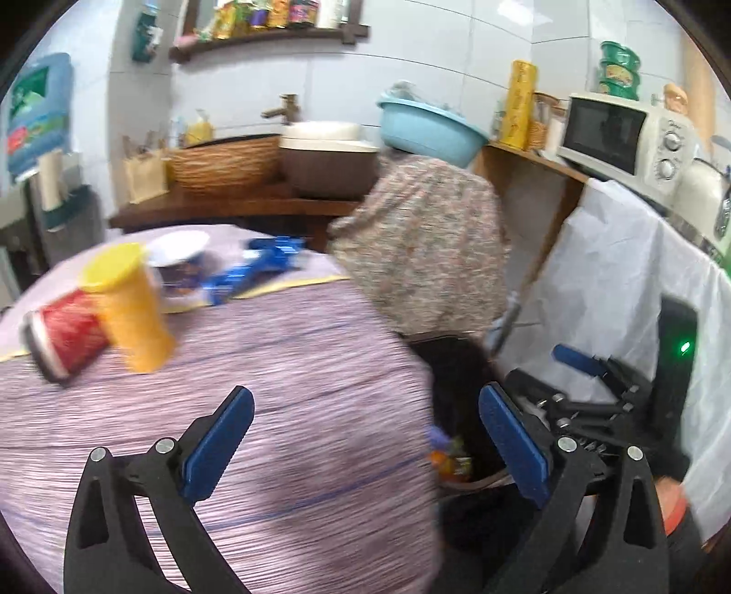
In this picture, how far from the camera is the spot at pixel x=383, y=509? A rough figure will do. Tell me briefly.
Answer: About 16 centimetres.
is the camera less than 30 centimetres away from the spot at pixel x=331, y=149
Yes or no?
Answer: No.
Is the spot at pixel x=447, y=283 nearer than 39 centimetres to the camera or not? Yes or no?
Answer: No.
How far does the camera sit from the spot at pixel x=301, y=339? A rough figure will do. Tell me briefly.
Answer: Around 28 centimetres.
I'm trying to tell which is farther from the camera, the spot at pixel x=263, y=404 or the spot at pixel x=248, y=120. Tell me briefly.
Answer: It's the spot at pixel x=248, y=120.
In the actual world, the spot at pixel x=248, y=120 is how far from the spot at pixel x=331, y=149? A rough figure will do. Tell me briefly.
Answer: Somewhere around 61 centimetres.
